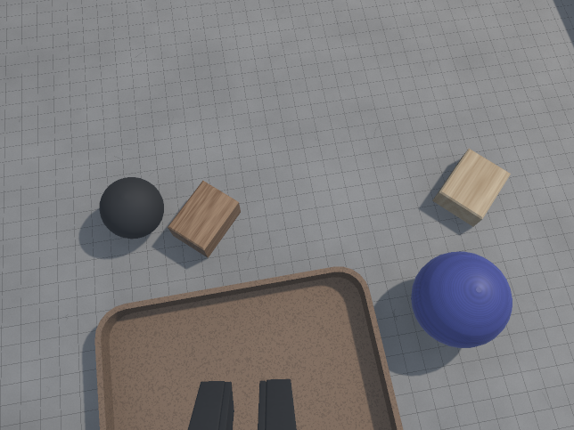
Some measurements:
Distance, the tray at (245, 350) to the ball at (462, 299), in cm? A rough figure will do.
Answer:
roughly 14 cm
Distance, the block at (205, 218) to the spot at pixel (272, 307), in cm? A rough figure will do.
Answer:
roughly 8 cm
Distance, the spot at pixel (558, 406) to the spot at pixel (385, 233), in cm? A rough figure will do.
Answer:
roughly 16 cm
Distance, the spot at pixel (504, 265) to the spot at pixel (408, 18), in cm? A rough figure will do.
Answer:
roughly 23 cm
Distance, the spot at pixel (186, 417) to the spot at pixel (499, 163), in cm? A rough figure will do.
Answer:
roughly 29 cm
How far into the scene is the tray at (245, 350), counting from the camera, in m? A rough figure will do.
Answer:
roughly 0.32 m
